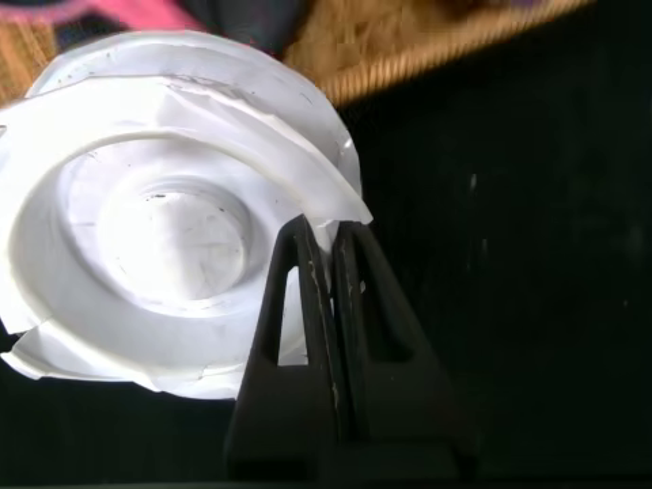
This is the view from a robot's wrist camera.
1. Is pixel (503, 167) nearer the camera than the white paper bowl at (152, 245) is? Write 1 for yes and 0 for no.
0
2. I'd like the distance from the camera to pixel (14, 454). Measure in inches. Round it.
I'd say 11 in.
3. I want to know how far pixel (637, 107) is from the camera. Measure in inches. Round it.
9 in from the camera.
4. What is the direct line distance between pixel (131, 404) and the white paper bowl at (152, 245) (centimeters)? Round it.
Approximately 20 cm.
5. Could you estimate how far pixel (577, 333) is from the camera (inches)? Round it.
It's roughly 11 in from the lens.
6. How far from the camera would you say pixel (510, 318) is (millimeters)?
267 mm from the camera.
